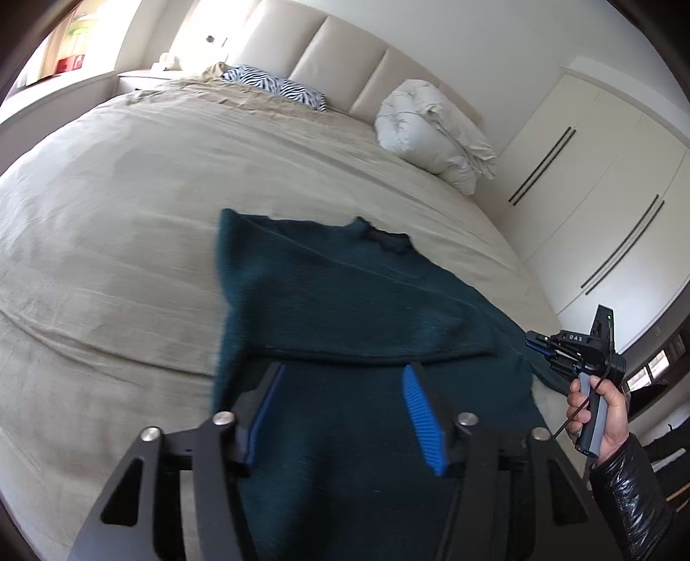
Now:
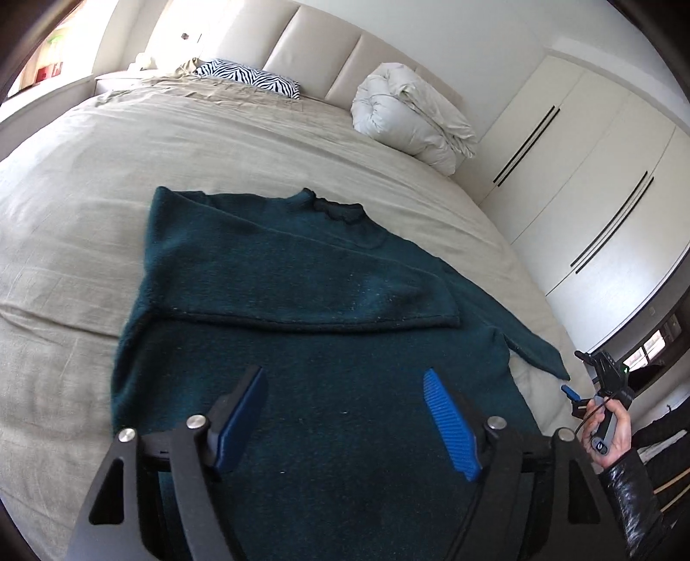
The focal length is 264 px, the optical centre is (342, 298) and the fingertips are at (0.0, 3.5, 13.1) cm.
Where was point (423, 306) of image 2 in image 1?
[466, 336]
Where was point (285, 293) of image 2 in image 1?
[362, 328]
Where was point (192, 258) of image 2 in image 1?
[275, 292]
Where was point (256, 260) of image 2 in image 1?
[332, 294]
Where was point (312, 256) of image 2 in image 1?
[376, 289]
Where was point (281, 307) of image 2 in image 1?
[361, 342]
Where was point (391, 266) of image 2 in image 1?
[439, 298]
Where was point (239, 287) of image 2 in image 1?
[323, 323]
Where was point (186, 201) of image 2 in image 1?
[256, 227]
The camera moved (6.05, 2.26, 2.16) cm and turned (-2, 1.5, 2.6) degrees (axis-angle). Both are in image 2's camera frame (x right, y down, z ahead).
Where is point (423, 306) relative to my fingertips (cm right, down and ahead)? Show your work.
Same point in image 1: (466, 336)
Lens distortion: too large to triangulate
Depth ≈ 29.9 cm
Right of the camera ≈ 9.6 cm
Down from the camera ≈ 0.9 cm
From the fingertips = (right, down, depth) - fingertips = (9.6, 0.9, 29.9) - (0.0, 3.5, 13.1) = (9.6, -2.6, 16.8) cm
Between the fingers? no
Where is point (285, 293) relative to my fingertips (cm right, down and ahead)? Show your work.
Same point in image 1: (362, 328)
Lens distortion: small
With the camera's turn undone = (362, 328) rotated by (2, -1.5, -2.6) degrees = (356, 318)
Disparity in x = 356 - 285 = 71 px
Pixels from centre = 356 - 342 = 14 px
Depth = (focal length * move right - pixels from centre * move ahead) / disparity = (264 * 6.05 - 14 * 2.16) / 71 = (1597.2 - 30.24) / 71 = 1566.96 / 71 = 22.1 cm
Right of the camera = (x - centre x) * depth / focal length = (285 - 342) * 22.1 / 264 = -4.8 cm
Down from the camera = (y - centre y) * depth / focal length = (293 - 298) * 22.1 / 264 = -0.4 cm
From the fingertips = (right, down, depth) - fingertips = (-4.8, -0.4, 22.1) - (0.0, 3.5, 13.1) = (-4.8, -3.9, 9.0) cm
Between the fingers? no
